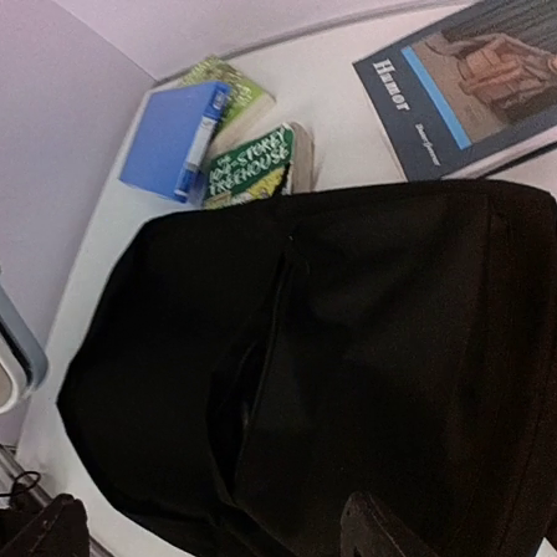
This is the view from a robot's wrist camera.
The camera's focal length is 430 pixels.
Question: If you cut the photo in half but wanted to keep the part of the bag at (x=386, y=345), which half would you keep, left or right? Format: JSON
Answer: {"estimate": "right"}

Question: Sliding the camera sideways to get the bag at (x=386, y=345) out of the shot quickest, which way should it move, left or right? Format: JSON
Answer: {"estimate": "left"}

